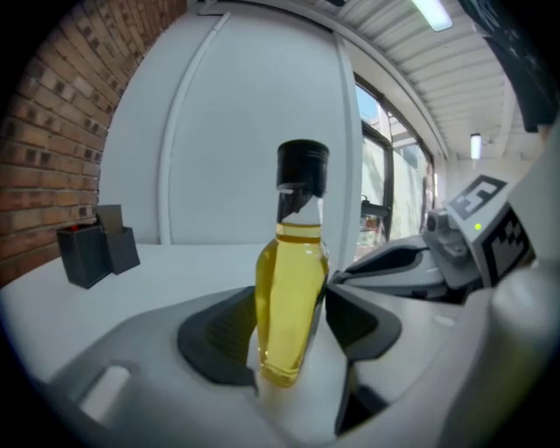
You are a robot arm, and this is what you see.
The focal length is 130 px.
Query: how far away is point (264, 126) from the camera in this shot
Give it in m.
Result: around 0.498 m
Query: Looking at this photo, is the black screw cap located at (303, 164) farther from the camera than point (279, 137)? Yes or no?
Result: no
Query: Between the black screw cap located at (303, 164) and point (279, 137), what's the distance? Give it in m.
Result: around 0.559 m
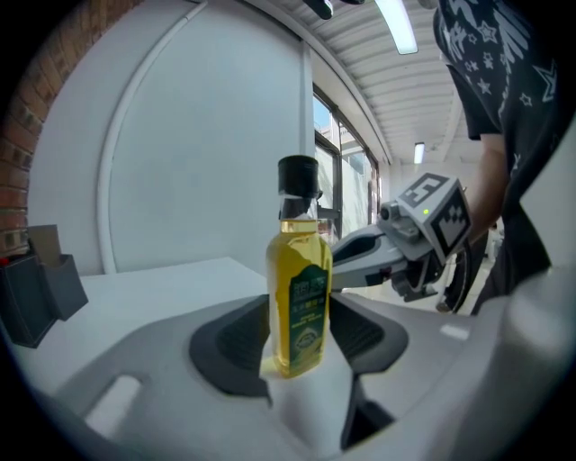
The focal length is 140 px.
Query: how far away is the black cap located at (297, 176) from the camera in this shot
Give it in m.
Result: around 0.104 m
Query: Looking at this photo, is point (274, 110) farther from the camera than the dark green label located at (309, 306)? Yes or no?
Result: yes
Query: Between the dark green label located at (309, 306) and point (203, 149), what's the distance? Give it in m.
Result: around 0.591 m
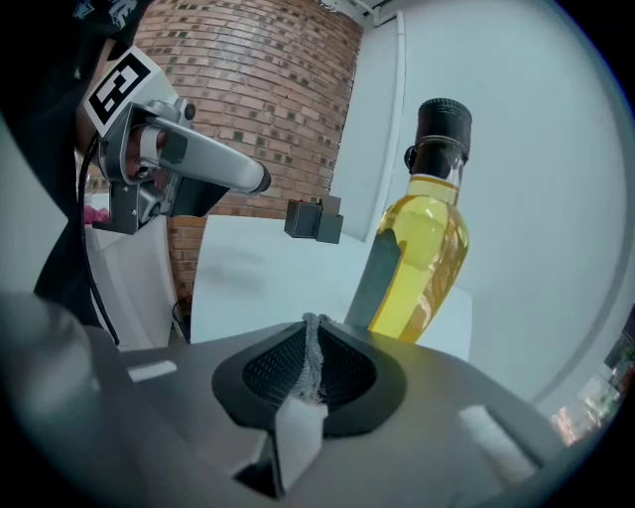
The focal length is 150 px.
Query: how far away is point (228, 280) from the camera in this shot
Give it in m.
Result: around 0.200 m
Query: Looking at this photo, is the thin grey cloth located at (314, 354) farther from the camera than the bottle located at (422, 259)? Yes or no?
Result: yes
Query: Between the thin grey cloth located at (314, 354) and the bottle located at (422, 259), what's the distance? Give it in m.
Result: around 0.095 m
